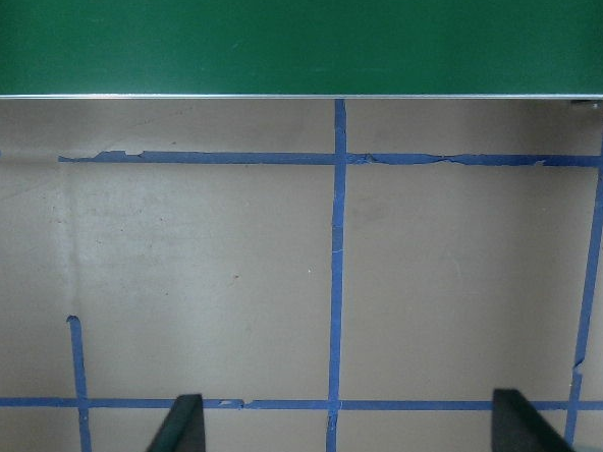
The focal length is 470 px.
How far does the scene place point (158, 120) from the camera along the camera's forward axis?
0.41 m

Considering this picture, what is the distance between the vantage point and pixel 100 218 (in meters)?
0.43

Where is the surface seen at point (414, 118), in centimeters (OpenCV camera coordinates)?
(9.9, -9.4, 41.0)

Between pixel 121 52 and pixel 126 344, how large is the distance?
26.6cm

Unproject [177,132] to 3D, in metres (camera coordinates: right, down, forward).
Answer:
(-0.108, -0.082, 0.416)

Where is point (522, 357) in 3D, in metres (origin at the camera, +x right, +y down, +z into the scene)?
(0.213, 0.128, 0.449)

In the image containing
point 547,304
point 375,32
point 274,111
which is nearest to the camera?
point 375,32

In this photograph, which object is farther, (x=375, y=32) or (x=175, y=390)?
(x=175, y=390)

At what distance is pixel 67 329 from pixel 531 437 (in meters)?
0.44

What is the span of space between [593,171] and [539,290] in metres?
0.12

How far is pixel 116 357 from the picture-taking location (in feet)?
1.50

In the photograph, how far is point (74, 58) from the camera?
341 millimetres

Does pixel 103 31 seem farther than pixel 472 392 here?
No

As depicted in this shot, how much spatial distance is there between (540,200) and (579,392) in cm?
19.9

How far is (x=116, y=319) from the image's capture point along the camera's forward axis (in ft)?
1.47

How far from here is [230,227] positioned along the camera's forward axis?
431 millimetres

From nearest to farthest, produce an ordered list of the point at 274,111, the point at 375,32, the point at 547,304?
1. the point at 375,32
2. the point at 274,111
3. the point at 547,304

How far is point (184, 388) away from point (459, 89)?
1.195ft

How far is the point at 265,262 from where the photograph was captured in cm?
43.6

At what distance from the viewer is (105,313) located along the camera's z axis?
0.45 metres

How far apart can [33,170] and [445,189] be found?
36.9 centimetres

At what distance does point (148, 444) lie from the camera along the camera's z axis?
1.549 ft

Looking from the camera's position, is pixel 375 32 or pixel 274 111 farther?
pixel 274 111
